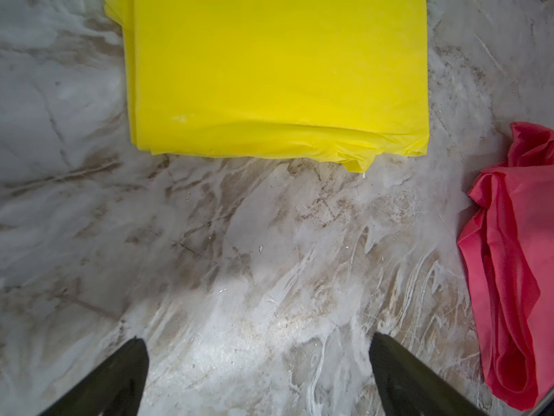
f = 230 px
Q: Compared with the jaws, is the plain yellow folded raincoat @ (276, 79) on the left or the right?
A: right
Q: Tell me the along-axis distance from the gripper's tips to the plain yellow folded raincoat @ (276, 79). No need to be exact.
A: 11 cm
